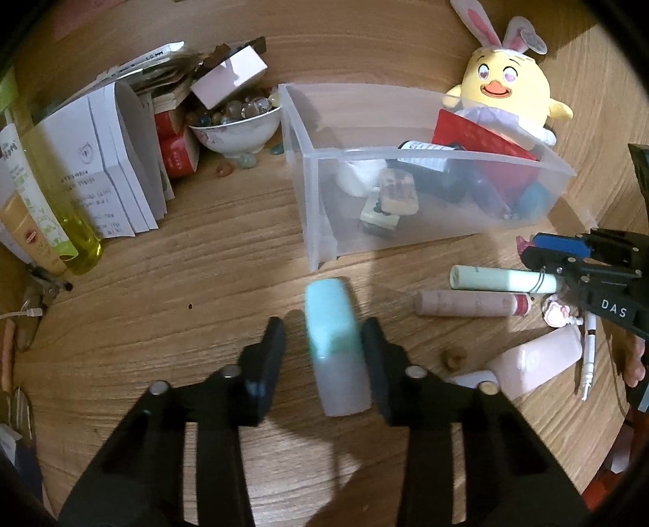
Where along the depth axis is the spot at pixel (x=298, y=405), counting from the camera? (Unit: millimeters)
104
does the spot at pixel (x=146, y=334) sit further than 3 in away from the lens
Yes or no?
yes
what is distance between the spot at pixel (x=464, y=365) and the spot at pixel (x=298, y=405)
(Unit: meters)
0.092
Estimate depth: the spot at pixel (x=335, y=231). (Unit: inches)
5.4
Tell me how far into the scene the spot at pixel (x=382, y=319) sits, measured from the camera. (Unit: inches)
5.3
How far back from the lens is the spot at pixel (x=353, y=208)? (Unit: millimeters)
124
